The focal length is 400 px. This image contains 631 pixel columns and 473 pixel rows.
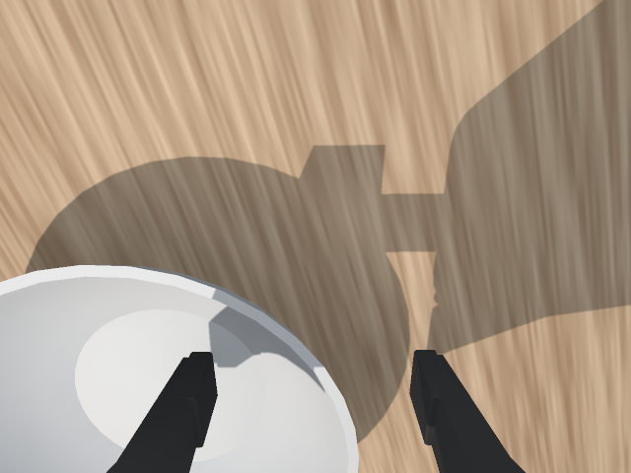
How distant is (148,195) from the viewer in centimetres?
12.3

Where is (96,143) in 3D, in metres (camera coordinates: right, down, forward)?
(-0.064, -0.027, 0.118)

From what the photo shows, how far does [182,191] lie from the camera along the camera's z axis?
12.3 cm

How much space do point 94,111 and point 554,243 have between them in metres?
0.146

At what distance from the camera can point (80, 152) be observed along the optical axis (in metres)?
0.118

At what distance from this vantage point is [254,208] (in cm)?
12.5

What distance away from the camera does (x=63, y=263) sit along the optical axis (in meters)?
0.131

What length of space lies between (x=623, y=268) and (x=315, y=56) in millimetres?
120

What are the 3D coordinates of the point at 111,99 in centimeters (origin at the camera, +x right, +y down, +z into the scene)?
(-5.7, -3.9, 11.3)

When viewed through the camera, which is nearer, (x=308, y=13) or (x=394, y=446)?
(x=308, y=13)

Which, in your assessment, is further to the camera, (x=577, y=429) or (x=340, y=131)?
(x=577, y=429)

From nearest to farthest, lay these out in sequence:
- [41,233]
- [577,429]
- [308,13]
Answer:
1. [308,13]
2. [41,233]
3. [577,429]

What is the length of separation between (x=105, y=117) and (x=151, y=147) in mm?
15

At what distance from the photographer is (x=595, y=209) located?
12.6 cm

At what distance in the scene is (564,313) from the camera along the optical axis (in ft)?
0.455

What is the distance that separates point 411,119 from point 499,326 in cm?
7.8

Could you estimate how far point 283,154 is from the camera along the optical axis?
0.391 ft
